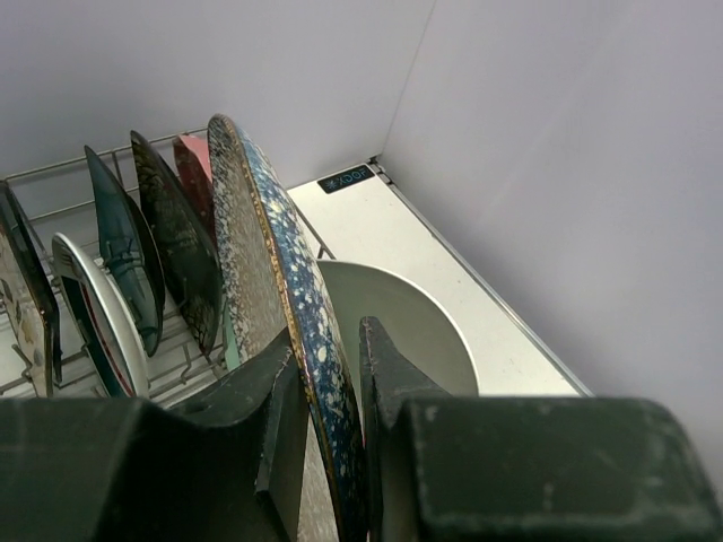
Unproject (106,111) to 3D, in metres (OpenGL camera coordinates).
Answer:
(-0.260, 0.173, -0.464)

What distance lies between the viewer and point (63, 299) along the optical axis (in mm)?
504

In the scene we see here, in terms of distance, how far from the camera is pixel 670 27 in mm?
445

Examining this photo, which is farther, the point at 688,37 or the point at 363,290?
the point at 688,37

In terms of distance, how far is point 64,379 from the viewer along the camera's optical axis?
0.491 metres

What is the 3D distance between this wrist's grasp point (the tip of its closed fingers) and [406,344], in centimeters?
22.3

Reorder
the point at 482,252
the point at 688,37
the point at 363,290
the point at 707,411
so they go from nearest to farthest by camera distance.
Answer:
the point at 363,290 → the point at 688,37 → the point at 707,411 → the point at 482,252

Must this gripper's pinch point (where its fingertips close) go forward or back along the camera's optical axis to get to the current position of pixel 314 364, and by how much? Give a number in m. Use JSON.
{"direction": "back", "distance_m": 0.046}

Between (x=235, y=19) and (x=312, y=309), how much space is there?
18.80 inches

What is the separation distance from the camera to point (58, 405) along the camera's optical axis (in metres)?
0.034

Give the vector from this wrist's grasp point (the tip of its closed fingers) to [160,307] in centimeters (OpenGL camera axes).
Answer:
(-18.1, -1.5, -27.8)

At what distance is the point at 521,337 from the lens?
68.8 centimetres

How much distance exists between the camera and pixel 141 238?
389mm

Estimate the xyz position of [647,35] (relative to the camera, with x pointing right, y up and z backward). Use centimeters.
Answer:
(31.0, 25.2, -46.2)

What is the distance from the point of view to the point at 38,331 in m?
0.378

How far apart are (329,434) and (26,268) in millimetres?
330

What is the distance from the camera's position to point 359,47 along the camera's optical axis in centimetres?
61.3

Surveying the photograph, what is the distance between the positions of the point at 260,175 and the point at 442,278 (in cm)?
61.2

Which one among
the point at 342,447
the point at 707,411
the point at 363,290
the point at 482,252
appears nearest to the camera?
the point at 342,447

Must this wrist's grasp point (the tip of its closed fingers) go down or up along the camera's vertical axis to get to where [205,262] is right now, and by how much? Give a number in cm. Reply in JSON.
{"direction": "up", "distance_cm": 2.9}

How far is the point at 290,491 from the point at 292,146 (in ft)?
2.138

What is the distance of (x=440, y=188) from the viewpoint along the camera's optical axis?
77.2cm

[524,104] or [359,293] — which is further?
[524,104]

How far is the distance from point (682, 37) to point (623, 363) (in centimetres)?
41.8

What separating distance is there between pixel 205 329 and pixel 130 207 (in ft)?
0.535

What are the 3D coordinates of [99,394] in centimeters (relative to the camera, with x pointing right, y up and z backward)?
(-28.1, -13.3, -48.7)

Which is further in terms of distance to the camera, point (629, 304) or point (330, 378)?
point (629, 304)
